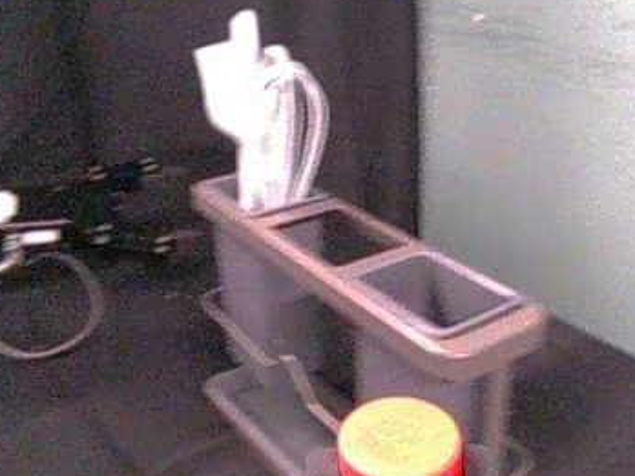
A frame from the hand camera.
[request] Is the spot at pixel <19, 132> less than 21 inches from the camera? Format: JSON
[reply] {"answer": false}
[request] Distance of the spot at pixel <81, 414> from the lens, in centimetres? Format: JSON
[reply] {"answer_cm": 50.6}
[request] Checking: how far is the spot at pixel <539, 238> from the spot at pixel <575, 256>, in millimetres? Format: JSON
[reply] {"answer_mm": 60}
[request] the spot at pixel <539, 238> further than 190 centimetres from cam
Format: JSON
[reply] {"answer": false}
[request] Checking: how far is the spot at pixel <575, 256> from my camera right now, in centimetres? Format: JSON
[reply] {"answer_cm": 92.6}
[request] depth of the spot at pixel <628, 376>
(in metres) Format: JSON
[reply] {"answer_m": 0.516}
